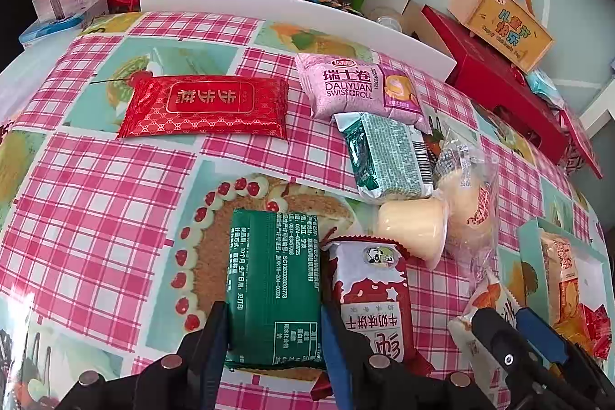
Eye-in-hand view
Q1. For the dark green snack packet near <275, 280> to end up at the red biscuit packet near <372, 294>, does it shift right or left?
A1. right

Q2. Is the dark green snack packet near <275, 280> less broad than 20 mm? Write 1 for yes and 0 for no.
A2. 0

